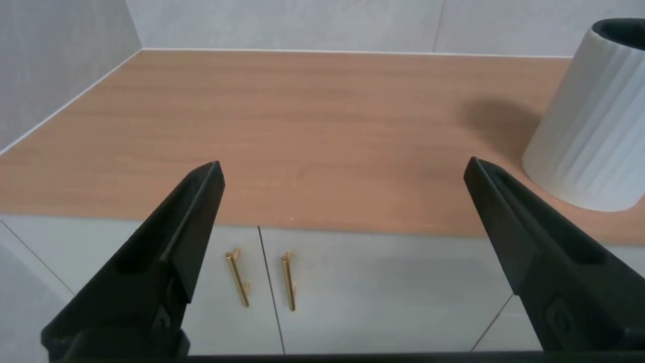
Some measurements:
Input: the depth at the point at (338, 125)?
Output: 587 millimetres
Input: What is the depth value of the holder at (595, 121)?
Output: 378 millimetres
Input: I need the depth offset of the point at (52, 276) relative to the point at (406, 230), please.
Output: 201 millimetres
Input: What's the depth of the point at (86, 80) in this frame?
Output: 700 millimetres
Input: Tell me: the point at (363, 117) or the point at (623, 142), which is nearer the camera?
Output: the point at (623, 142)
